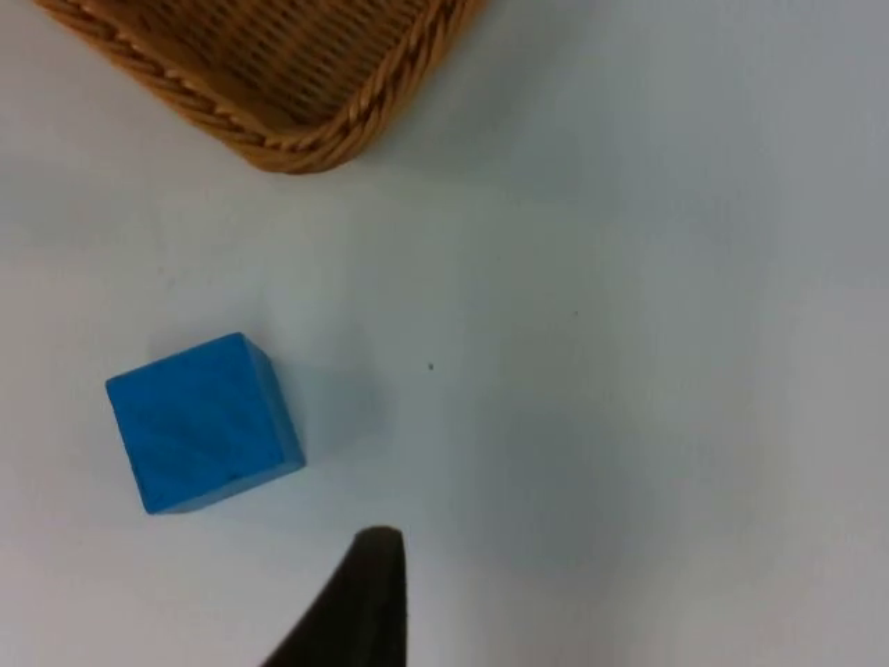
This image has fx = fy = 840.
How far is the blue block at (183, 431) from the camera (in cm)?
29.7
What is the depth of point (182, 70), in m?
0.303
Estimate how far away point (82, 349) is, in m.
0.349
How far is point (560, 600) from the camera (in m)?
0.332
